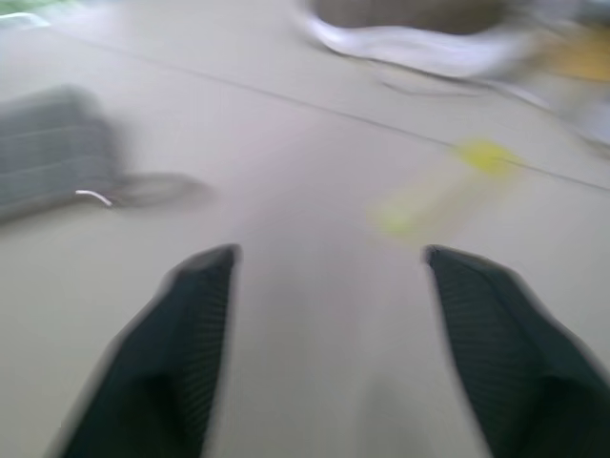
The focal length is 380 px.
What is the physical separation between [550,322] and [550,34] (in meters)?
0.438

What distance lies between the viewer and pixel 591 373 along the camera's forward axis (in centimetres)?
6.0

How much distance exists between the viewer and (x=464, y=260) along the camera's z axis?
0.085 m

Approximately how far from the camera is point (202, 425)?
69 mm

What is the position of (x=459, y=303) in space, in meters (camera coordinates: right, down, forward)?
(0.036, 0.017, 0.084)

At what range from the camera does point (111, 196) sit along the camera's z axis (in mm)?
243

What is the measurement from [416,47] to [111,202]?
329 mm

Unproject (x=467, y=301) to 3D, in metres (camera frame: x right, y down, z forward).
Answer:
(0.036, 0.015, 0.080)

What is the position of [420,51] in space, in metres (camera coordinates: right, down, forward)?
(0.124, -0.183, 0.384)

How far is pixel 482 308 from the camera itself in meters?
0.073

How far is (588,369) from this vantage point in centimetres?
6.1

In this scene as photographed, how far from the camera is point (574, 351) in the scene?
0.062 m

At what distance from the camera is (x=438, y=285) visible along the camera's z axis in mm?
96

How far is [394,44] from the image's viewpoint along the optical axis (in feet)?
1.305
